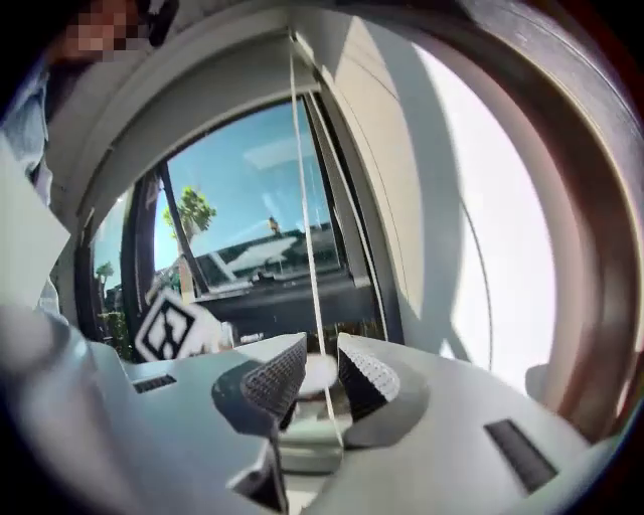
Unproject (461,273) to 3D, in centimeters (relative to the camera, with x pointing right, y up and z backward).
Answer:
(12.6, -1.4, -10.9)

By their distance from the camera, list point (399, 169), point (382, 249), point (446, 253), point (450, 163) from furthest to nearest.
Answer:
point (382, 249) → point (399, 169) → point (446, 253) → point (450, 163)

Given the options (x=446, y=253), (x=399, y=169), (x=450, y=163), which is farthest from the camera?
(x=399, y=169)

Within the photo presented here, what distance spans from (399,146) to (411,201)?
72 millimetres

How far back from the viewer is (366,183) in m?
0.295

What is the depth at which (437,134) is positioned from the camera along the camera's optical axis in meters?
0.091

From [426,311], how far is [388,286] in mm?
97

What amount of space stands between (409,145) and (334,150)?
255mm

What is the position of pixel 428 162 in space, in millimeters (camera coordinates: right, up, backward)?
(105, 94, -117)

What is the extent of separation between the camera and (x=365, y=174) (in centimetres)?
29.5

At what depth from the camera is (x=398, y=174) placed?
0.579ft

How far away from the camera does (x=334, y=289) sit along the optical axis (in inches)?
11.98

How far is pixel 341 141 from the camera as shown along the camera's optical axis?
1.015 feet

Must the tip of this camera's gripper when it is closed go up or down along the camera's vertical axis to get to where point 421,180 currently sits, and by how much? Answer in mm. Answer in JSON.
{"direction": "up", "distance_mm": 137}

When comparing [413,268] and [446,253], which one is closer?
[446,253]

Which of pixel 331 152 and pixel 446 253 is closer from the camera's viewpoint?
pixel 446 253

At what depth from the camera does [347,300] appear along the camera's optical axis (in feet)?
1.031

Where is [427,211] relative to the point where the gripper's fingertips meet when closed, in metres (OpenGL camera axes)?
(0.122, 0.104, -0.036)

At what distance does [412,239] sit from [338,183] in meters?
0.218

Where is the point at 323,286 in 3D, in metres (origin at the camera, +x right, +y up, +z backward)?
(0.003, -0.058, -0.307)

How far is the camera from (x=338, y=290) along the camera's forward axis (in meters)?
0.316

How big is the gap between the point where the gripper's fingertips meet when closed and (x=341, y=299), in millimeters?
216

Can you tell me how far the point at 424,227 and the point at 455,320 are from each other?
0.107 m

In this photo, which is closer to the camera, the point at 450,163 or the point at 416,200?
the point at 450,163

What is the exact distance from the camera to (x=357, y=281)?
30.2 centimetres

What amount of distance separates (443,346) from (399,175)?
0.224 m

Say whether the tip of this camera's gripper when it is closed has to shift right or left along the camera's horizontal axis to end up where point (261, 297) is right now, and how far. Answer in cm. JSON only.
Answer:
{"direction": "left", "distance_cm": 13.0}
